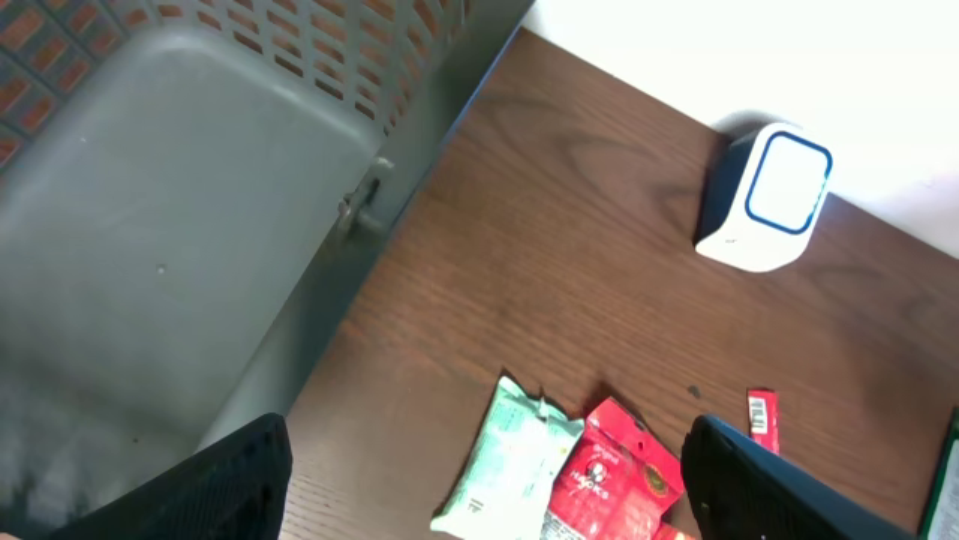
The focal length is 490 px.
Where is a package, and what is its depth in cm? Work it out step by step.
Pixel: (495, 509)
Endpoints: (470, 454), (549, 491)
Size in the image = √((549 - 470)² + (491 - 454)²) = 87 px
Real size ≈ 6.9 cm
Distance from the camera = focal length · real size / size in the image = 490 · 6.9 / 87 = 38.9 cm
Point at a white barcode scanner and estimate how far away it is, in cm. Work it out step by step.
Pixel: (767, 188)
Endpoints: (741, 267), (788, 124)
Size in the image = √((788 - 741)² + (267 - 124)²) = 151 px
Real size ≈ 13.9 cm
Distance from the camera = focal length · real size / size in the image = 490 · 13.9 / 151 = 45.1 cm
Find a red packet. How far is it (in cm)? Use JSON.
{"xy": [764, 402], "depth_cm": 48.4}
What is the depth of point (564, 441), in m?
0.402
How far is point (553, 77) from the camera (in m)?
0.497
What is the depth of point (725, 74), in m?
0.462
